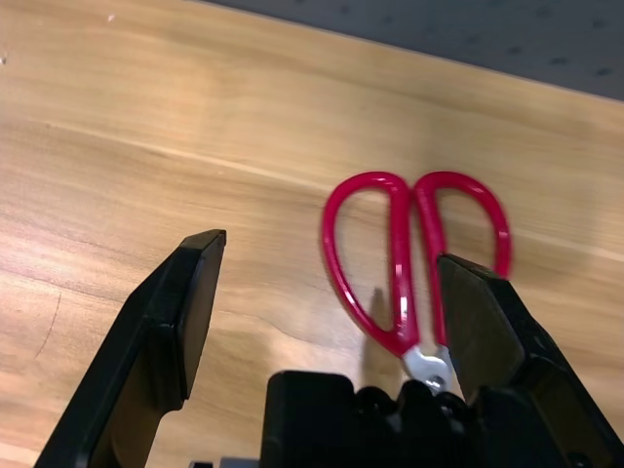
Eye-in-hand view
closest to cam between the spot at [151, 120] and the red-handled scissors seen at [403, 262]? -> the red-handled scissors seen at [403, 262]
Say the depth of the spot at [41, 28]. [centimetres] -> 20.6 centimetres
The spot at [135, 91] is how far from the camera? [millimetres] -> 193 millimetres
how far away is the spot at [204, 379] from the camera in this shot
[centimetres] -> 14.9 centimetres
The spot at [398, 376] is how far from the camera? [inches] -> 5.8 inches
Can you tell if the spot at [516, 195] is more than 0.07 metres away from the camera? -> yes
